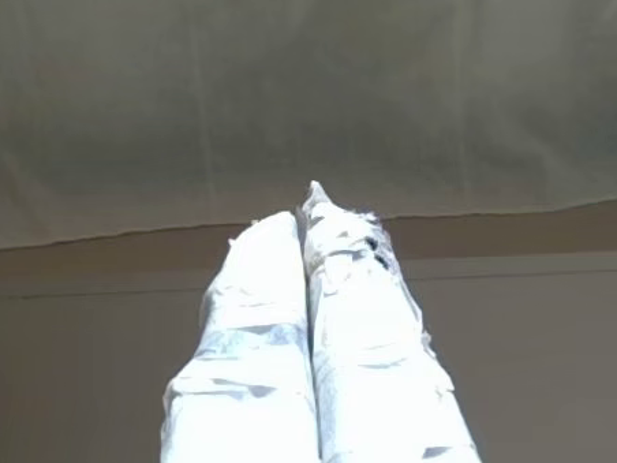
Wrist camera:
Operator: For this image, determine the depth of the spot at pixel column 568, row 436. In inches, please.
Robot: 24 in.
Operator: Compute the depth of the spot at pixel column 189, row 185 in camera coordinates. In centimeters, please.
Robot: About 51 cm from the camera.
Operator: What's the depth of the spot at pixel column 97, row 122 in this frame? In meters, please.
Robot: Close to 0.50 m.
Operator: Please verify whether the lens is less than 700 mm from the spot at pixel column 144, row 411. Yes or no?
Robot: yes
